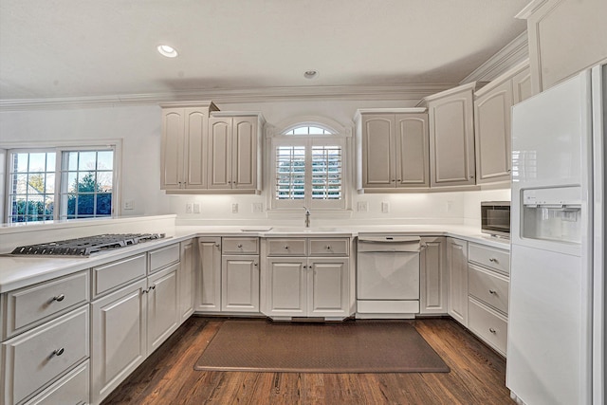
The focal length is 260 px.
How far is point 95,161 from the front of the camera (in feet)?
11.2

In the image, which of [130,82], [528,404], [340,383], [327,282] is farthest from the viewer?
[130,82]

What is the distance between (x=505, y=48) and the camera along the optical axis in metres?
2.41

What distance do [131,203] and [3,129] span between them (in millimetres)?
1987

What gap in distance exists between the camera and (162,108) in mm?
2971

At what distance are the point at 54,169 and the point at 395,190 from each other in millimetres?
4320

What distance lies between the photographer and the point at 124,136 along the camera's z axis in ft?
11.0

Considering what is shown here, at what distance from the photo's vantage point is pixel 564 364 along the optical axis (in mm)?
1153

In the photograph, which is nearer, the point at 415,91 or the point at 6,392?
the point at 6,392

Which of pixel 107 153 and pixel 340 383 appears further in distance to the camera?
pixel 107 153

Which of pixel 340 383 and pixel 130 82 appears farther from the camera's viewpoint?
pixel 130 82

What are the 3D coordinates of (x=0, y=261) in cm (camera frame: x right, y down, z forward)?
(-151, 29, 130)

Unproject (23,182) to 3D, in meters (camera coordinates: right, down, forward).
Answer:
(-3.70, -0.26, 3.45)

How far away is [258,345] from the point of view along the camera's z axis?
214 cm

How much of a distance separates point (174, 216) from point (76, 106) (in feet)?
6.53

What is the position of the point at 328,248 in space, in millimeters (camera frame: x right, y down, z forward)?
(245, 452, 2545)

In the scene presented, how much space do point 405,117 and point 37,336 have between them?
128 inches

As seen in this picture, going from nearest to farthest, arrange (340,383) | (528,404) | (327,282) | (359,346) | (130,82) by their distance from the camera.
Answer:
1. (528,404)
2. (340,383)
3. (359,346)
4. (327,282)
5. (130,82)

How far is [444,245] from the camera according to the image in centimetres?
259

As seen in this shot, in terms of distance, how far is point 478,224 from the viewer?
290 cm

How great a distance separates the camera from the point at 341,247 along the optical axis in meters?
2.55

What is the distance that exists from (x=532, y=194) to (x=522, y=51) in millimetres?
1832

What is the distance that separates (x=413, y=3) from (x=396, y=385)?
2.63m
